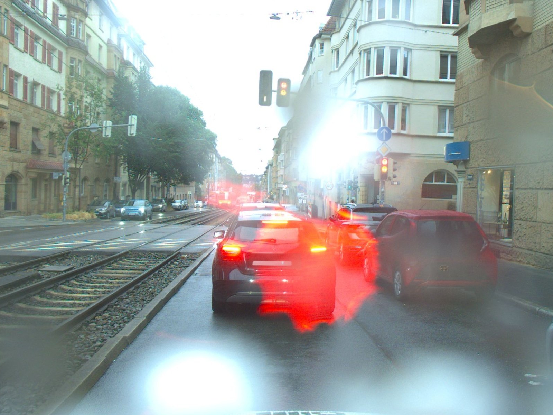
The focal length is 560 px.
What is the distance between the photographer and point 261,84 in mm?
21802

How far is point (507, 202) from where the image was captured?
1898cm

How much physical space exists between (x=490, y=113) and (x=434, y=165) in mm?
18083

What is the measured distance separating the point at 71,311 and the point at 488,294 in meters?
6.66

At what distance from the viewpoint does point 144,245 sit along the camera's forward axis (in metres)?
18.3

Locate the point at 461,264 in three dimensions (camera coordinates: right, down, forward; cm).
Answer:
(299, 88, 907)

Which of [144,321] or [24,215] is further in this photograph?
[24,215]

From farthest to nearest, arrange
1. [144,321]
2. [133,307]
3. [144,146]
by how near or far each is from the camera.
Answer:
[144,146]
[133,307]
[144,321]

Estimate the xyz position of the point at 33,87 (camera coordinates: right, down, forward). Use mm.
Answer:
(-17458, -8201, 39844)

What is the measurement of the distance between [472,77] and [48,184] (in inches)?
1390

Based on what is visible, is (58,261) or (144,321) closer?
(144,321)

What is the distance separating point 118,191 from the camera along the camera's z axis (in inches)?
2629

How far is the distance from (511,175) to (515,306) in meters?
8.57

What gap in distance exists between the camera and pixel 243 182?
7592 millimetres

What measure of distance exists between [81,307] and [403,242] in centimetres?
533

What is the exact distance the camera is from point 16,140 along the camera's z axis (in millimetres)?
37828

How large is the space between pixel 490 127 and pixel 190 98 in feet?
217

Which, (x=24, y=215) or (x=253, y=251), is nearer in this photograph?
(x=253, y=251)

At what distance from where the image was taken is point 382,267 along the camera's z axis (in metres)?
10.6

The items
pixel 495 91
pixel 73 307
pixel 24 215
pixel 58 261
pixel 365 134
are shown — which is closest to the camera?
pixel 73 307

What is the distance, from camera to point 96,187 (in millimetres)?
57818

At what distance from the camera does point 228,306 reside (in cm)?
775

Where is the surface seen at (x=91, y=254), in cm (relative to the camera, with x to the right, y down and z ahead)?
(-530, 129, 1591)
